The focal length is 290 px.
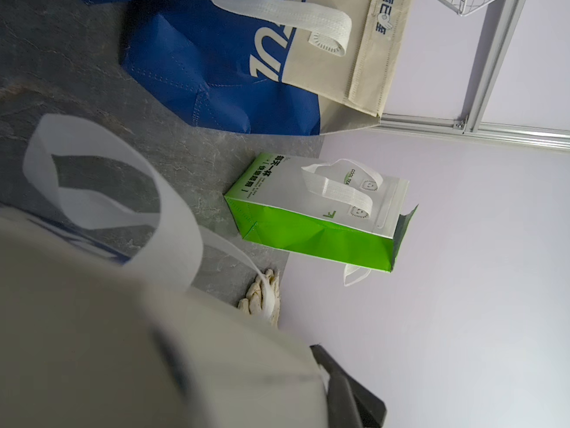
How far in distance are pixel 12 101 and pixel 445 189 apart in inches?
31.73

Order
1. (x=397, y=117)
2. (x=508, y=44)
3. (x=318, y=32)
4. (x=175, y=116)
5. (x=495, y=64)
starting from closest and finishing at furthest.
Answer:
1. (x=318, y=32)
2. (x=175, y=116)
3. (x=508, y=44)
4. (x=495, y=64)
5. (x=397, y=117)

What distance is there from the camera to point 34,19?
25.5 centimetres

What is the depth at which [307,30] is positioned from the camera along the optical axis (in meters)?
0.254

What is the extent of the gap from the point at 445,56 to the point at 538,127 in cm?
30.8

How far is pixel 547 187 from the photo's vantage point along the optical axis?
0.664m

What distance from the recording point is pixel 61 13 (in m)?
0.269

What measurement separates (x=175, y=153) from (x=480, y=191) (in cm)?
71.9

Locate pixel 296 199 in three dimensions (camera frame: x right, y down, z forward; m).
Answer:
(0.020, -0.019, 0.434)

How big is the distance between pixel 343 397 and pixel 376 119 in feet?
0.709

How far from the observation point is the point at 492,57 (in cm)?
55.6

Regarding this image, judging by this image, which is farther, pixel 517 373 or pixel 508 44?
pixel 517 373

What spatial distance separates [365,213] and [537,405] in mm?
593

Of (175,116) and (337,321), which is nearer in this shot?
(175,116)

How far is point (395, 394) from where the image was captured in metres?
0.653

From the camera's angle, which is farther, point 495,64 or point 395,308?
point 395,308

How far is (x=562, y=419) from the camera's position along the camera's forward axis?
53.3 centimetres

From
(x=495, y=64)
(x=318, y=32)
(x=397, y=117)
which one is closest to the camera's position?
(x=318, y=32)

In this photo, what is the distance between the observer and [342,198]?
15.38 inches

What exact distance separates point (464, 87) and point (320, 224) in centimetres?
52.7

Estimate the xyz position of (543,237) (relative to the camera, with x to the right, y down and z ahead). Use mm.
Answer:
(617, 53, 637)

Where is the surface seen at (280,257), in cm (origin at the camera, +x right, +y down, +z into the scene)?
(-0.6, 10.3, 72.9)

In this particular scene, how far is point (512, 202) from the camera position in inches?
26.82
